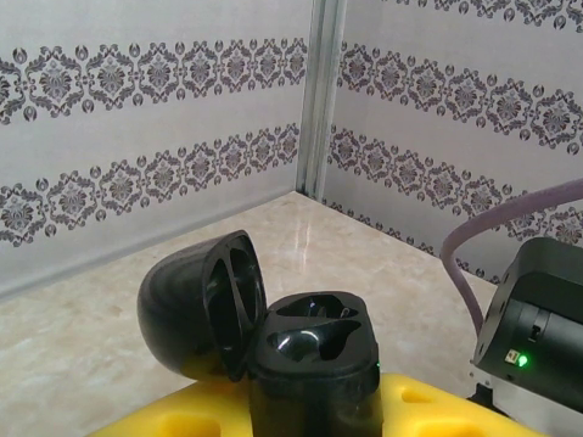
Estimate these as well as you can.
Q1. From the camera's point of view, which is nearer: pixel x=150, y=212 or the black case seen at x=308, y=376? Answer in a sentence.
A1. Weighing pixel x=150, y=212 against the black case seen at x=308, y=376 for camera distance, the nearer is the black case seen at x=308, y=376.

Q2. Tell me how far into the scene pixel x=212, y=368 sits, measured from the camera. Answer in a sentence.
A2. The camera is separated from pixel x=212, y=368 by 7 cm.

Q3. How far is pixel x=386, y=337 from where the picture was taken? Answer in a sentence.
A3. In camera coordinates, pixel x=386, y=337 has a depth of 50 cm.

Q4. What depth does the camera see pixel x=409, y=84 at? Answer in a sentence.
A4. From where the picture was taken, pixel x=409, y=84 is about 68 cm away.

